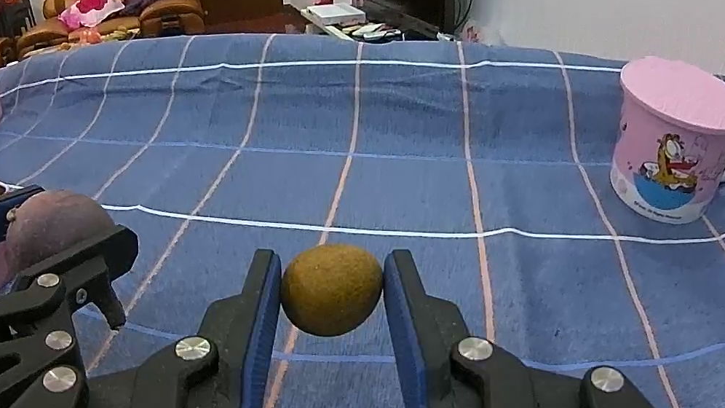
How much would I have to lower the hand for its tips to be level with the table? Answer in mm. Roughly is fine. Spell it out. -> seventy-one millimetres
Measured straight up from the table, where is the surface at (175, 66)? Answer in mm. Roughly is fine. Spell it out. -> forty-five millimetres
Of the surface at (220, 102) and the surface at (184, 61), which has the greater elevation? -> the surface at (184, 61)
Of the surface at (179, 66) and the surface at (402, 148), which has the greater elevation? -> the surface at (179, 66)
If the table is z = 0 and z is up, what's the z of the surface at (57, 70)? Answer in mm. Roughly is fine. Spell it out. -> forty-four millimetres
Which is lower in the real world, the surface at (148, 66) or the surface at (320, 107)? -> the surface at (320, 107)
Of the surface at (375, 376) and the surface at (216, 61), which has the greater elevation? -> the surface at (216, 61)
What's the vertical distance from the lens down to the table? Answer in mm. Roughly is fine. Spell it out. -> one hundred sixty-three millimetres
